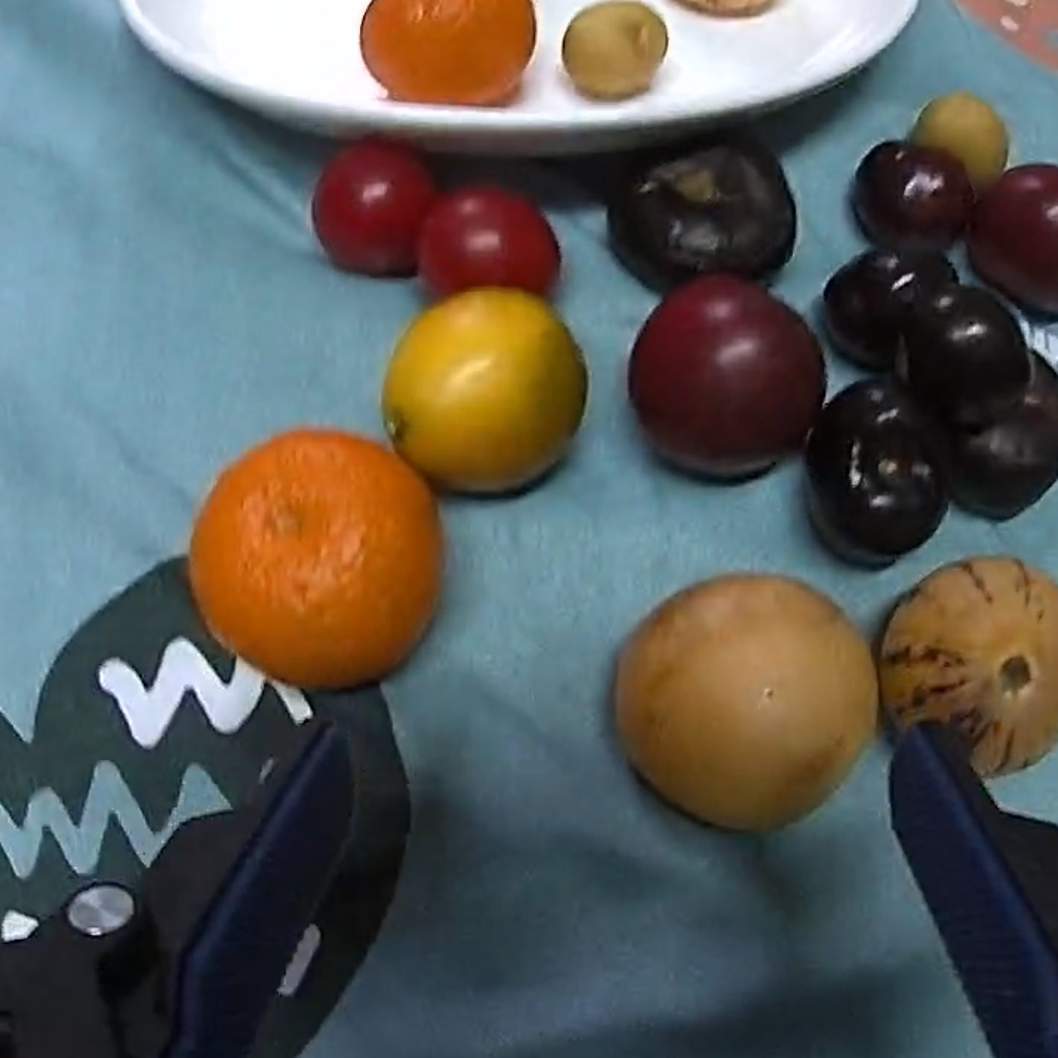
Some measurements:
Query: Going sideways from the left border of the picture to the mandarin at pixel <317, 544>, would the path cross the pale round fruit at pixel <746, 698>'s horizontal position?
Result: No
Query: Exchanging the mandarin at pixel <317, 544> with the pale round fruit at pixel <746, 698>, does the mandarin at pixel <317, 544> travel toward the image's right or left side?
Result: Right
